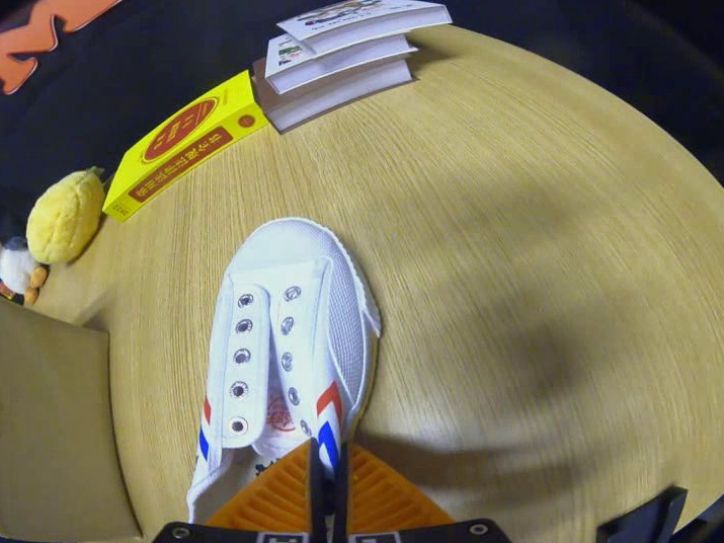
Depth reading at the white shoe seen at <288, 338>? Tell me briefly. Answer: Somewhere near 15.5 cm.
Depth reading at the tabletop seen at <531, 237>? Tell me briefly. Answer: Somewhere near 16.9 cm.
Depth reading at pixel <269, 213>? Tell me briefly. Answer: Somewhere near 26.3 cm.
Depth reading at pixel <195, 95>? Tell me briefly. Answer: Somewhere near 51.7 cm.
Depth reading at pixel <71, 341>? Tell me briefly. Answer: Somewhere near 21.8 cm.
Depth reading at pixel <426, 146>? Tell me briefly. Answer: Somewhere near 24.0 cm.
what depth is pixel <369, 244> at
Answer in a sentence. Answer: It's roughly 20.9 cm from the lens.
What's farther from the viewpoint: pixel <437, 325> or pixel <159, 400>? Answer in a sentence. Answer: I'd go with pixel <159, 400>.
